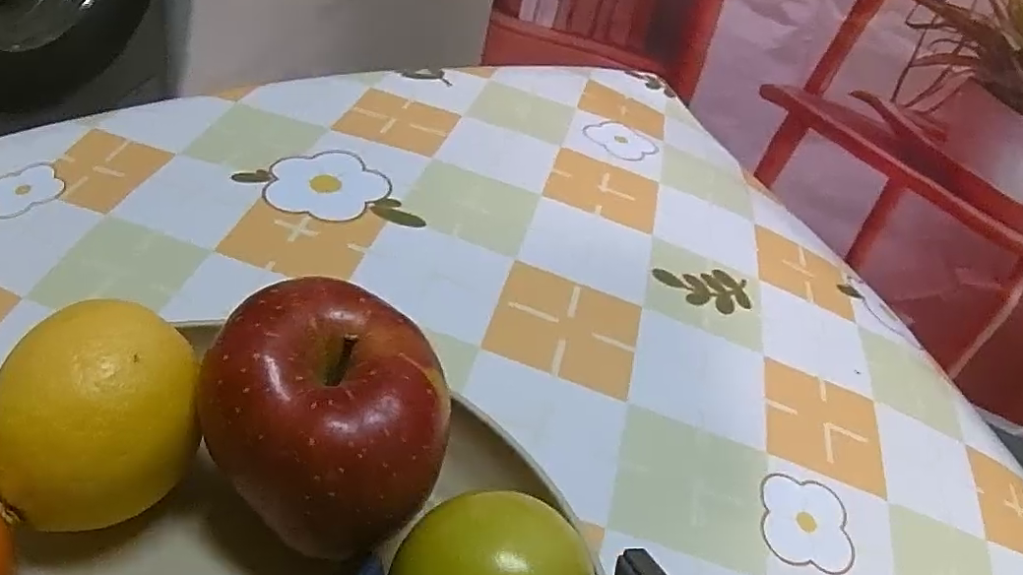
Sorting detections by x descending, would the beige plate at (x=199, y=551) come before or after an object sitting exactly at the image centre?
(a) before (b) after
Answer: (b)
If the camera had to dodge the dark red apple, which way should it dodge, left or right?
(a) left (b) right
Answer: (b)
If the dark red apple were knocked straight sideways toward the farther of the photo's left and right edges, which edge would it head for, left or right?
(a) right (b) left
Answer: (a)
